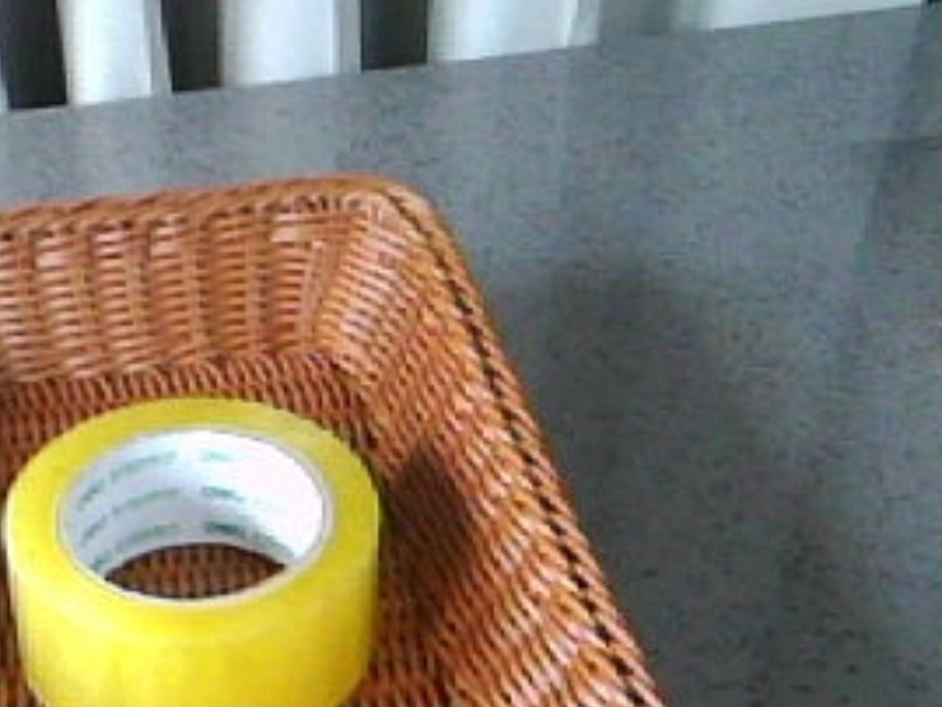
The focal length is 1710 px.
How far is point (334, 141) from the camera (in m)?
0.797
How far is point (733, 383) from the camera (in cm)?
64.1
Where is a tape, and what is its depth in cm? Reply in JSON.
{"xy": [152, 677], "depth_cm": 47.0}
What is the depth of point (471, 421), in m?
0.542
